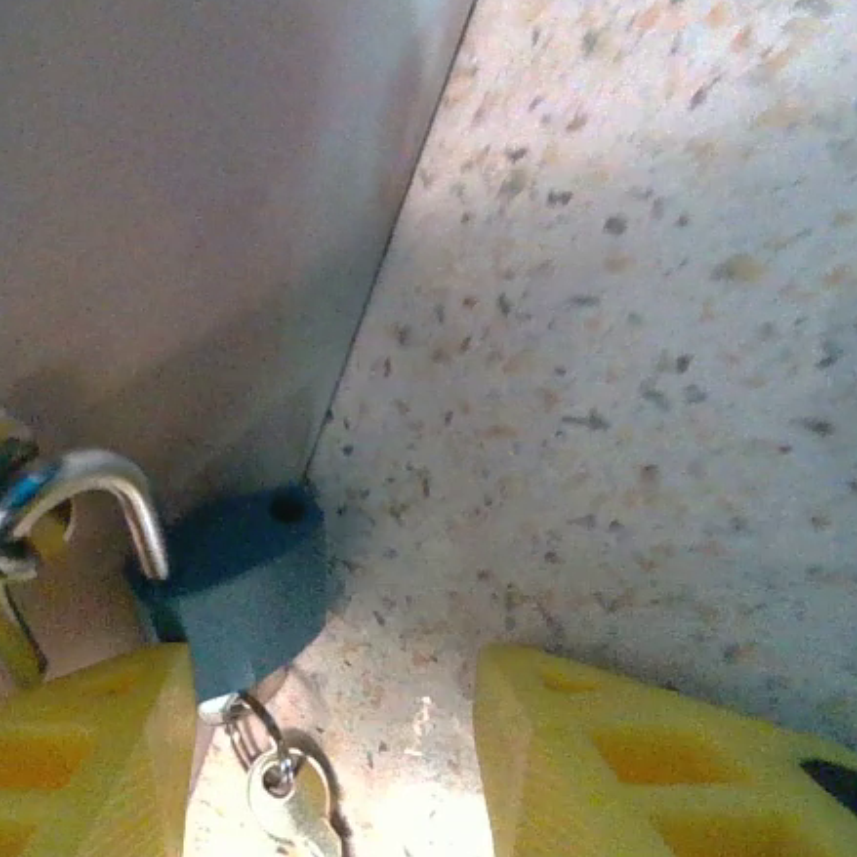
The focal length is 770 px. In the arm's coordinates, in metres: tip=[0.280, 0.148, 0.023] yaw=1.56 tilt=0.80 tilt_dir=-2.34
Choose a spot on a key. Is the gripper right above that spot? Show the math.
Key: at (285, 809)
Going straight down, the gripper lands at: (400, 656)
Error right in the image ≈ -0.022 m
Error up in the image ≈ -0.027 m
Image right, in the arm's axes = (cos(yaw), sin(yaw)) = (cos(1.56), sin(1.56)) = (0.011, 1.000)
Image up, in the arm's axes = (-sin(yaw), cos(yaw)) = (-1.000, 0.011)
Move = error right × image right + error up × image up = -0.022 × (0.011, 1.000) + (-0.027) × (-1.000, 0.011) = (0.027, -0.022) m
New position = tip + move = (0.280, 0.148) + (0.027, -0.022) = (0.307, 0.126) m
Length of the move = √(0.027² + (-0.022)²) = 0.035 m
Lined up (within 0.02 m)? 0.035 ≥ 0.02, so no
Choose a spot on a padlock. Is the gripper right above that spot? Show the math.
Padlock: at (246, 578)
Going straight down, the gripper lands at: (400, 656)
Error right in the image ≈ -0.007 m
Error up in the image ≈ 0.013 m
Image right, in the arm's axes = (cos(yaw), sin(yaw)) = (cos(1.56), sin(1.56)) = (0.011, 1.000)
Image up, in the arm's axes = (-sin(yaw), cos(yaw)) = (-1.000, 0.011)
Move = error right × image right + error up × image up = -0.007 × (0.011, 1.000) + 0.013 × (-1.000, 0.011) = (-0.013, -0.007) m
New position = tip + move = (0.280, 0.148) + (-0.013, -0.007) = (0.267, 0.141) m
Length of the move = √((-0.013)² + (-0.007)²) = 0.015 m
Lined up (within 0.02 m)? 0.015 < 0.02, so yes
